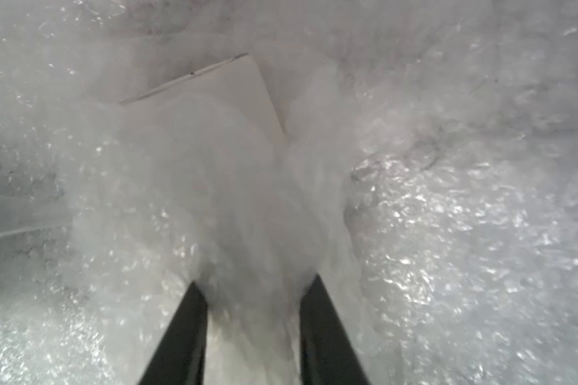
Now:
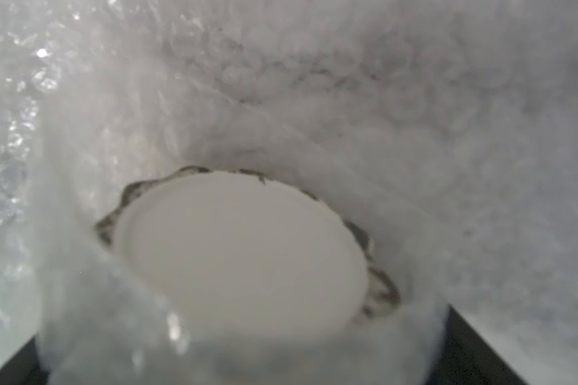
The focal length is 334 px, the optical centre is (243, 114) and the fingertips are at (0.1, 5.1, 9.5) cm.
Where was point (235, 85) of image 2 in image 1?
[157, 27]
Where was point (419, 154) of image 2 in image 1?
[275, 0]
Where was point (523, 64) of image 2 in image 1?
out of view
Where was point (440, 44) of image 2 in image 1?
out of view
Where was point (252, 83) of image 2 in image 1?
[166, 19]
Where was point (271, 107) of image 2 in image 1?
[184, 27]
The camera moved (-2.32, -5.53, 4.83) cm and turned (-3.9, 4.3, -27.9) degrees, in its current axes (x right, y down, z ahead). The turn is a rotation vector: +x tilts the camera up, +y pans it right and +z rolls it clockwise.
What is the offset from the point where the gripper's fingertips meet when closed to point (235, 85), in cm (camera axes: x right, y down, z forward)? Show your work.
Match in image 1: (157, 27)
Lens distortion: small
With the camera's turn undone = (157, 27) rotated by (3.9, -4.3, 27.9) degrees = (187, -36)
Shift in y = -36 − 85 = -121 px
Pixels from centre = -36 − 114 = -150 px
Depth = (focal length × move down − pixels from centre × move ahead) / shift = (334 × (-5.53) − (-150) × 4.83) / (-121) = (-1847.02 − (-724.5)) / (-121) = -1122.52 / (-121) = 9.3 cm
Right of the camera = (x − centre x) × depth / focal length = (235 − 243) × 9.3 / 334 = -0.2 cm
Down from the camera = (y − centre y) × depth / focal length = (85 − 114) × 9.3 / 334 = -0.8 cm
Offset = (right, down, depth) − fingertips = (-0.2, -0.8, 9.3) − (0.1, 5.1, 9.5) = (-0.3, -5.9, -0.2) cm
Would the fingertips close on that exact spot? no
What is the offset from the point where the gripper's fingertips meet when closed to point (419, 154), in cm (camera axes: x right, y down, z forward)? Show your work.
Match in image 1: (275, 0)
Lens distortion: small
With the camera's turn undone = (275, 0) rotated by (3.9, -4.3, 27.9) degrees = (307, -1)
Shift in y = -1 − 154 = -155 px
Pixels from centre = -1 − 114 = -115 px
Depth = (focal length × move down − pixels from centre × move ahead) / shift = (334 × (-5.53) − (-115) × 4.83) / (-155) = (-1847.02 − (-555.45)) / (-155) = -1291.57 / (-155) = 8.3 cm
Right of the camera = (x − centre x) × depth / focal length = (419 − 243) × 8.3 / 334 = 4.4 cm
Down from the camera = (y − centre y) × depth / focal length = (154 − 114) × 8.3 / 334 = 1.0 cm
Offset = (right, down, depth) − fingertips = (4.4, 1.0, 8.3) − (0.1, 5.1, 9.5) = (4.3, -4.1, -1.2) cm
Would the fingertips close on that exact spot? no
